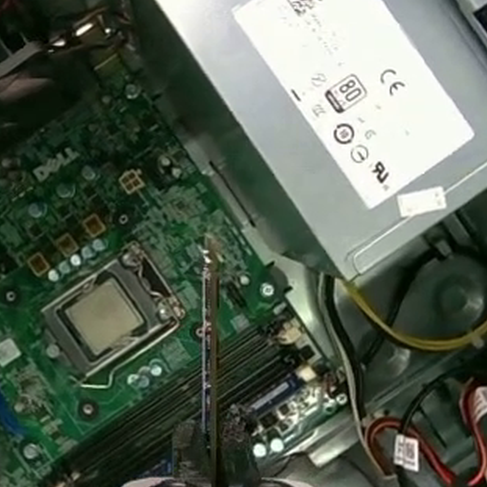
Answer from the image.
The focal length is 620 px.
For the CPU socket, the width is 6.6 cm.
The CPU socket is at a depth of 33.6 cm.
